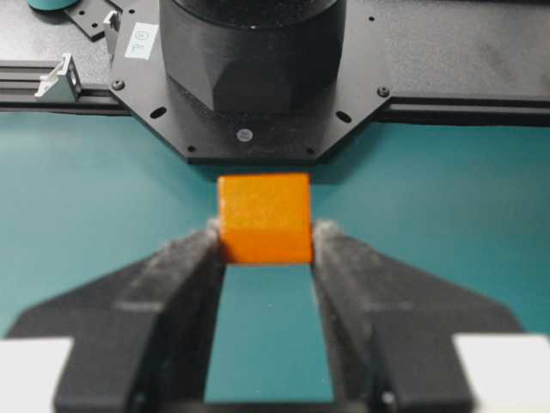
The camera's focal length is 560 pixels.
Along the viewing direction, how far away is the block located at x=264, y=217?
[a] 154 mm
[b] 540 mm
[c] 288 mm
[a]
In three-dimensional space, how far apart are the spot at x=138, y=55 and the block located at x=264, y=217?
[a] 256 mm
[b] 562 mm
[a]
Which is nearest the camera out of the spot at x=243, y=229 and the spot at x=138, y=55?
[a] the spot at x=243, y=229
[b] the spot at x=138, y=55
[a]
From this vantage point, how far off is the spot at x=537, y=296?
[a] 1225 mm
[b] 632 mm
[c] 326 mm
[c]
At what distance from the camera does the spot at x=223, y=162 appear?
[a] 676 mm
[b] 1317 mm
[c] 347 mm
[c]
